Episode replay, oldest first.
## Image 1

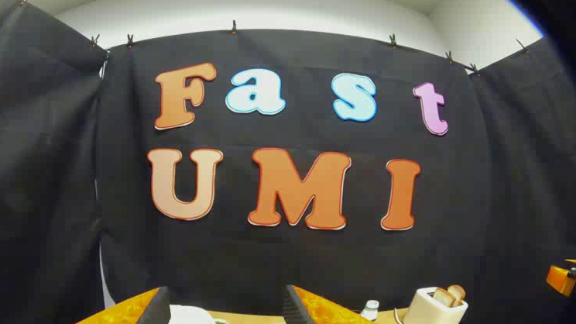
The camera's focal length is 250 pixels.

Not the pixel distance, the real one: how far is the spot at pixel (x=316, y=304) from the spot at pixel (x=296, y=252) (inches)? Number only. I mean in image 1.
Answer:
30.7
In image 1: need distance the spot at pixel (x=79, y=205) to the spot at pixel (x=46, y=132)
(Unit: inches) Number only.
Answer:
14.3
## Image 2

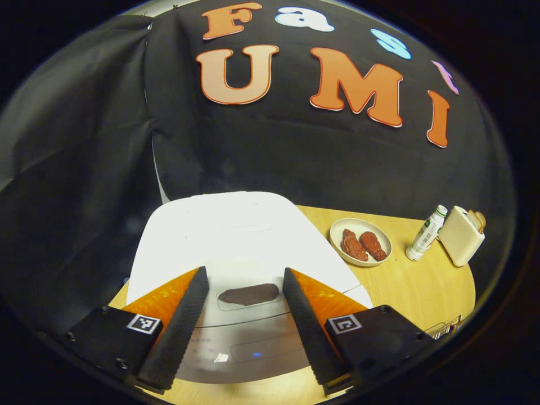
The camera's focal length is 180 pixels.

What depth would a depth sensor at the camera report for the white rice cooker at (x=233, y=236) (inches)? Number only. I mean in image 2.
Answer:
8.8
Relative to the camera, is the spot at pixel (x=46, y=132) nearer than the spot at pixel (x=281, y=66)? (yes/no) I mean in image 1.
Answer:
yes
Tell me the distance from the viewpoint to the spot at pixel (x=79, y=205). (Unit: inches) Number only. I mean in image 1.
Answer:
27.7
